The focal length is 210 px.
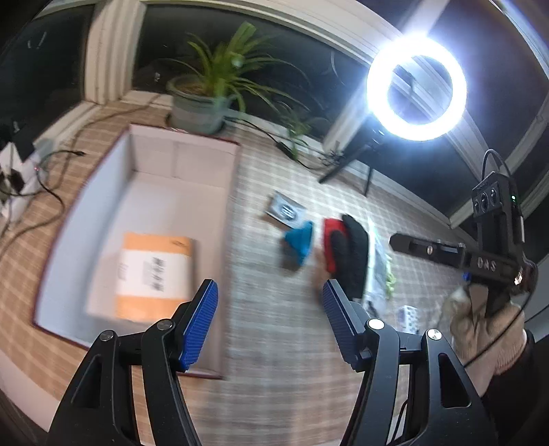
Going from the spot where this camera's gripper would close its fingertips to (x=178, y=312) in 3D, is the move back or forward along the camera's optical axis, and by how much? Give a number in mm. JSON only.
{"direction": "back", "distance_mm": 49}

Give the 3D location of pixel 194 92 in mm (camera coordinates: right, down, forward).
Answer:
(-171, -305, 384)

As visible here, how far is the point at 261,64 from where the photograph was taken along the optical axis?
0.412m

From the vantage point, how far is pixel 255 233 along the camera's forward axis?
0.348 metres

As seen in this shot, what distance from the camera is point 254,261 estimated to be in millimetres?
318

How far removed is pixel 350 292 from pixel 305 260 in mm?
95

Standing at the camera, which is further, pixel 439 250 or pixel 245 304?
pixel 245 304

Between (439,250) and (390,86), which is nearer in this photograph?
(439,250)

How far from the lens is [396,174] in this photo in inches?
27.14

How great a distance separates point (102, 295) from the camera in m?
0.195

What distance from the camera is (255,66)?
15.92 inches

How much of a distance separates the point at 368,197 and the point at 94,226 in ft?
2.144

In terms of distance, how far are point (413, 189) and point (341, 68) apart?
1.966 ft

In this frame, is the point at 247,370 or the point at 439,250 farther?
the point at 247,370

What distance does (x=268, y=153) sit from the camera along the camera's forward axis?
50.3 centimetres

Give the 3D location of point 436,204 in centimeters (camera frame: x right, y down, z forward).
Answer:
(82.5, -11.7, 80.1)

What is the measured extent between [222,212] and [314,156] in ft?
1.224

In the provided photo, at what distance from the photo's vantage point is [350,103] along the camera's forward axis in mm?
484

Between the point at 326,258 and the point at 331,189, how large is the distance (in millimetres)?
236

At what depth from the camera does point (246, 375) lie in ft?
0.708

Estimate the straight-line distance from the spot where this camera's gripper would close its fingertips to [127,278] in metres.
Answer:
0.166

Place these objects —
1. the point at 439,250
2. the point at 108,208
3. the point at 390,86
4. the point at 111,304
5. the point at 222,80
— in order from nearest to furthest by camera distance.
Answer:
1. the point at 439,250
2. the point at 111,304
3. the point at 108,208
4. the point at 222,80
5. the point at 390,86

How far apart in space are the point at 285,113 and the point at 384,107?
0.235 metres

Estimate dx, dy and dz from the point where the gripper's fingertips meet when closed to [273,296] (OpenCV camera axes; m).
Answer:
(0.006, 0.064, 0.166)

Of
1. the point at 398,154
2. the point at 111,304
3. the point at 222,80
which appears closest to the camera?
the point at 111,304

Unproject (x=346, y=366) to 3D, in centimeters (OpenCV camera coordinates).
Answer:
(12.1, 21.8, 26.5)

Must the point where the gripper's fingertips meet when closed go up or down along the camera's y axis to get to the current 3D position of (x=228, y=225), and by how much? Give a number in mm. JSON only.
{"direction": "up", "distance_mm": 37}
